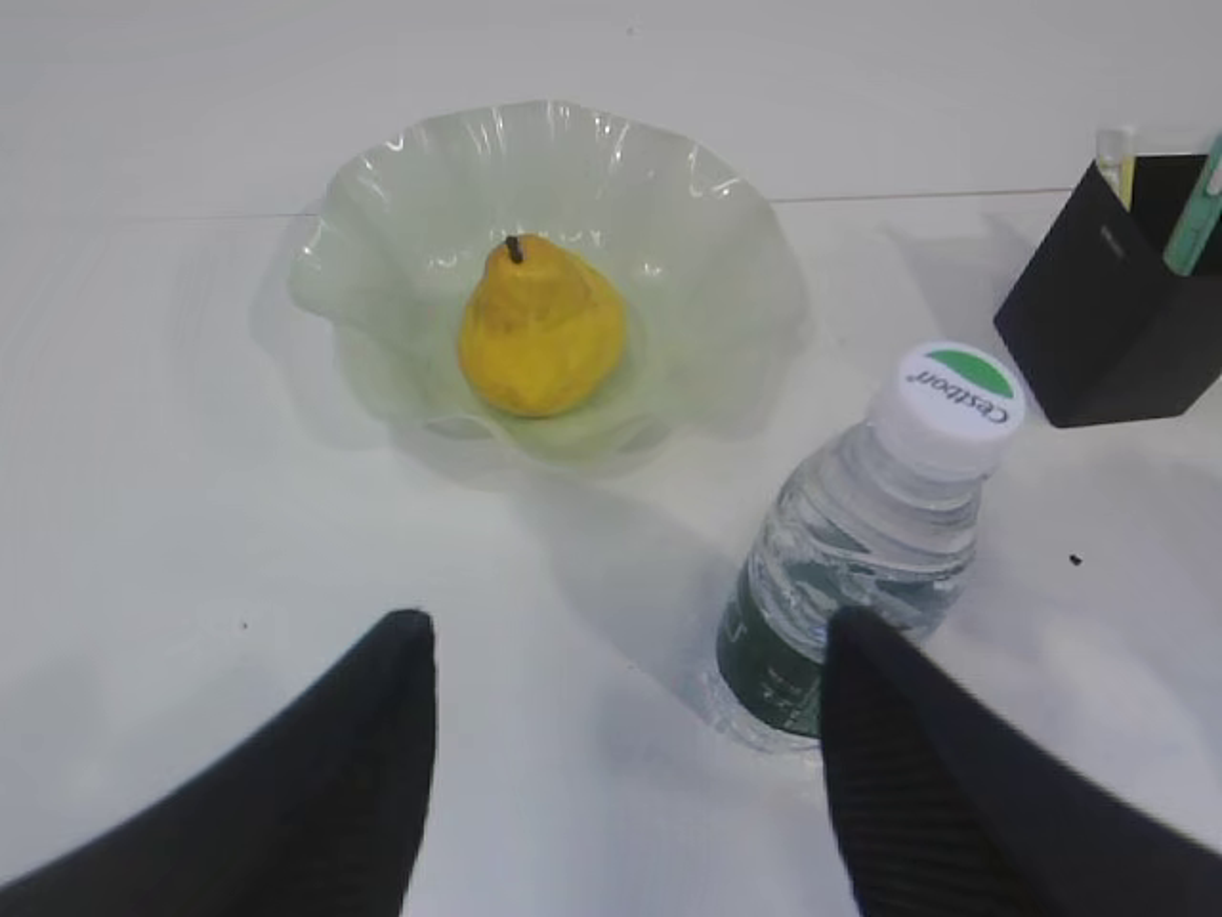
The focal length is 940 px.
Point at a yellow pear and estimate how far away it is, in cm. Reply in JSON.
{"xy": [541, 327], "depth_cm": 37.2}
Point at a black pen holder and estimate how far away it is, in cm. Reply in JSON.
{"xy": [1116, 304], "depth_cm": 40.2}
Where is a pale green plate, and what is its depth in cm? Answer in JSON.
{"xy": [707, 228], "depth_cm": 45.5}
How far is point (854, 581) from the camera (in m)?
0.253
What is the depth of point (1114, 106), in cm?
62.3
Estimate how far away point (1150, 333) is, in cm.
39.2
